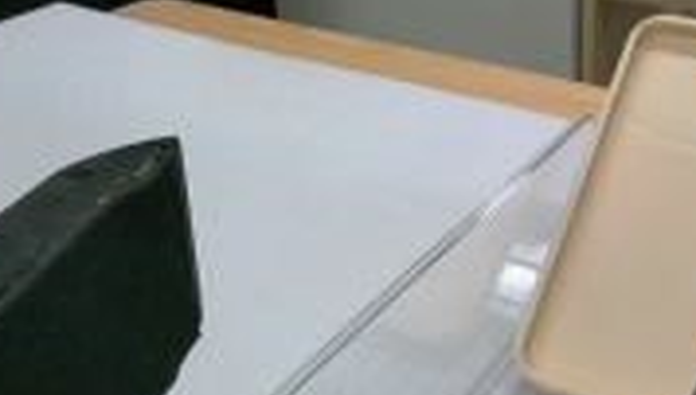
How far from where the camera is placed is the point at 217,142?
1.735 feet

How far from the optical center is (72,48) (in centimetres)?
69.1

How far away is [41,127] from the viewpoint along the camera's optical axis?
22.47 inches

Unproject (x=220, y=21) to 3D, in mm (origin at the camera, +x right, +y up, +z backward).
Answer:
(-110, 158, -782)

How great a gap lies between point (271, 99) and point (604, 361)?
330 millimetres

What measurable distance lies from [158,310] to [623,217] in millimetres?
267

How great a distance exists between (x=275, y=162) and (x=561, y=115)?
19.3 centimetres

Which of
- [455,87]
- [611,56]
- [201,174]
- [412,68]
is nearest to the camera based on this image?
[201,174]

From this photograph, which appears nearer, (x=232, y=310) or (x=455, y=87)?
(x=232, y=310)

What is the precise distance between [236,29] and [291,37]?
0.175 ft

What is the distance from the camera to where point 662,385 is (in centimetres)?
29.5

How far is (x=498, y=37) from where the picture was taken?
5.703 ft

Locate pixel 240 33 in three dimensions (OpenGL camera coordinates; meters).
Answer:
(-0.089, 0.142, -0.751)

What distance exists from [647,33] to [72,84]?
420mm

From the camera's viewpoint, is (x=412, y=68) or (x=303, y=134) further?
(x=412, y=68)

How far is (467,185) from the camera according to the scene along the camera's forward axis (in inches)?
17.92

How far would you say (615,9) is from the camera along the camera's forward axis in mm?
1632

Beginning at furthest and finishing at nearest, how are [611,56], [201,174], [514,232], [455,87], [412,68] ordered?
[611,56] → [412,68] → [455,87] → [201,174] → [514,232]

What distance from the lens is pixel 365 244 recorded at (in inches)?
16.52

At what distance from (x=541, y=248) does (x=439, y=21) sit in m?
1.483

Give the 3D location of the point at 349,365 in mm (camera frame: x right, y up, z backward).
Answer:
(2, -48, -257)

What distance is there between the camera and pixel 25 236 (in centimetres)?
7.6

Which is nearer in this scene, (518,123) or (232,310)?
(232,310)
